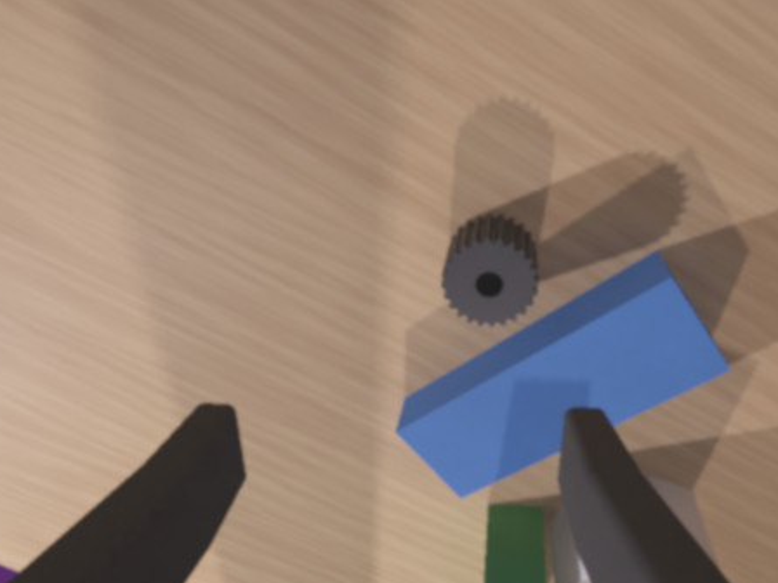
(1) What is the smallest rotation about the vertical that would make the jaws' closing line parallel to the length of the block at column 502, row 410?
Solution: 38 deg
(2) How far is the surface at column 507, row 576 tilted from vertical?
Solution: 0 deg
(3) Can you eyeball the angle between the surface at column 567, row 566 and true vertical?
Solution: 0 deg
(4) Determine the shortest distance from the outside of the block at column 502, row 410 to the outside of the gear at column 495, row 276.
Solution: 1.5 centimeters
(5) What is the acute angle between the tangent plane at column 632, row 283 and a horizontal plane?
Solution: 90 deg
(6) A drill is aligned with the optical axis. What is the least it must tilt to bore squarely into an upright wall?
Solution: 61 deg
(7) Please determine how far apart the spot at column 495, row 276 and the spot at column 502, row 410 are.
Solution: 4.8 centimeters
